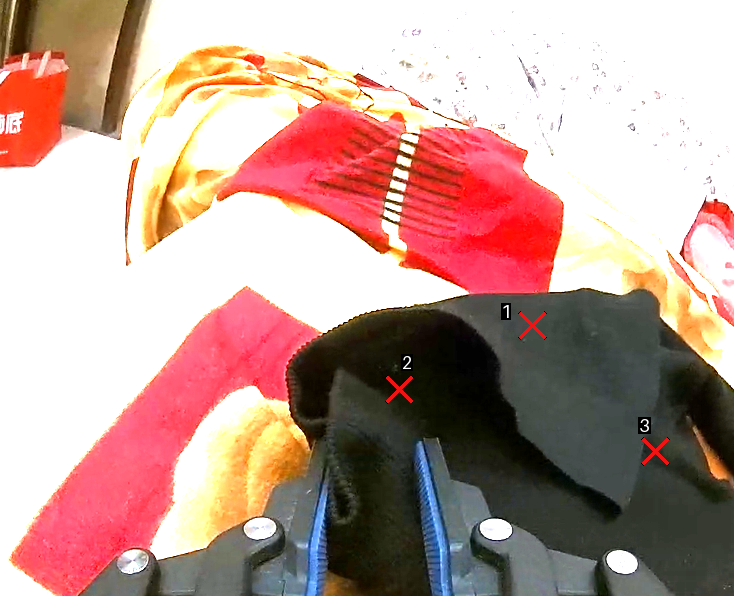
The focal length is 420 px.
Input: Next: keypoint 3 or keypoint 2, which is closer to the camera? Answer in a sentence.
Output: Of keypoint 3 and keypoint 2, nearest the camera position is keypoint 2.
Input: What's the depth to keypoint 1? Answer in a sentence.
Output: The range from the camera to keypoint 1 is 7.9 inches.
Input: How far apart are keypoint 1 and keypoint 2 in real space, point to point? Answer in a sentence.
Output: The segment joining keypoint 1 and keypoint 2 has a length of 3.7 inches.
